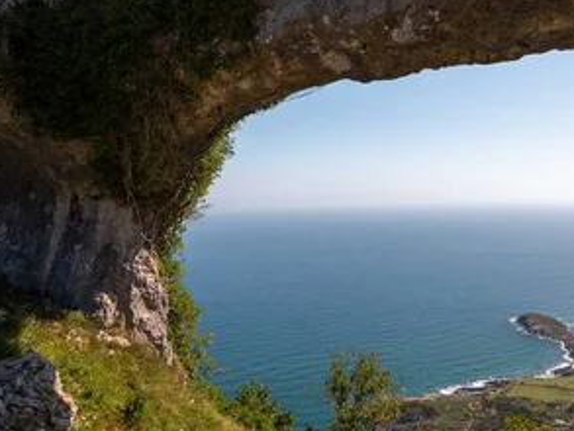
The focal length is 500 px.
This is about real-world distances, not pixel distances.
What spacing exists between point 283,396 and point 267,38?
63.1 m

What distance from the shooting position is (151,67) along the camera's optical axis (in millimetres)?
14003

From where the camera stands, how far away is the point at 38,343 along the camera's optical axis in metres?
12.4

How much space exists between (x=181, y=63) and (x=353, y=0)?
5453mm

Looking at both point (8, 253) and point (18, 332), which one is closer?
point (18, 332)

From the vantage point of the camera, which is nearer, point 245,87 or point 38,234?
point 245,87

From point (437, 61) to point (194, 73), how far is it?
21.5ft

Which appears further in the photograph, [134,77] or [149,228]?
[149,228]

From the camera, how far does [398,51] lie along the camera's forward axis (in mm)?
10260

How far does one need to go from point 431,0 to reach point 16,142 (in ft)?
43.0

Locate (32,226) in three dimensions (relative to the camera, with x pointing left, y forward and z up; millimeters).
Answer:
(7958, 16616, -185)

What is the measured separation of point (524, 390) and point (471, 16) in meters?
81.3

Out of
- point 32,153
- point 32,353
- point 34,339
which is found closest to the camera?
point 32,353

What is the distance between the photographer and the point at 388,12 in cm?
954

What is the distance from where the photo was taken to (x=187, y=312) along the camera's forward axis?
66.5 ft

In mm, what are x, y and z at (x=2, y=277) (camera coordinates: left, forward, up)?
(8512, 16228, -1702)

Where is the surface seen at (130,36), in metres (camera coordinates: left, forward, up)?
(4.39, 13.88, 5.14)

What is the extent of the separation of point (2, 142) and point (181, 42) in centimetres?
685

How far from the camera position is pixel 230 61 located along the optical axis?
1267 cm

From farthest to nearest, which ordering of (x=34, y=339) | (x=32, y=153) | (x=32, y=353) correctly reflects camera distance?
(x=32, y=153) > (x=34, y=339) > (x=32, y=353)

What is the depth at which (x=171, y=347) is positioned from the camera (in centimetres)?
1778

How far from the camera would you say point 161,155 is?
52.2ft

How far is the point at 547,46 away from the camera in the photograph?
9.34 meters
